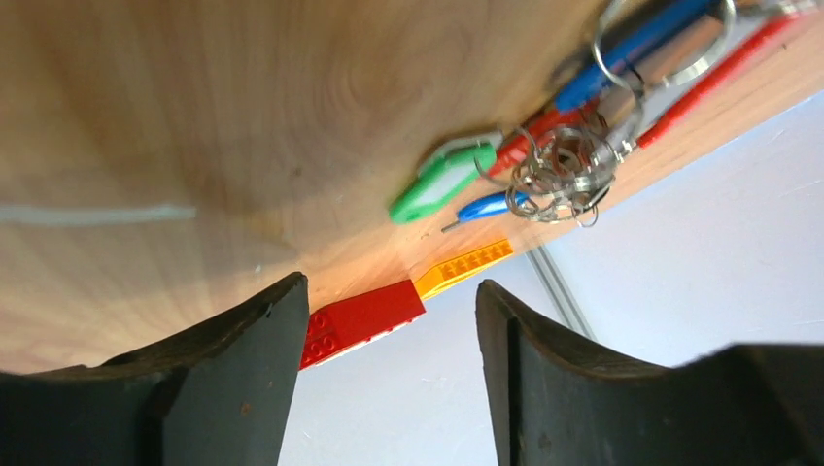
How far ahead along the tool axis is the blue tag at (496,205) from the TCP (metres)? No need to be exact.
Approx. 0.06 m.
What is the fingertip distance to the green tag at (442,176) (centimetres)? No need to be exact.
Approx. 5 cm.
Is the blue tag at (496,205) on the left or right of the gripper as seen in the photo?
Right.
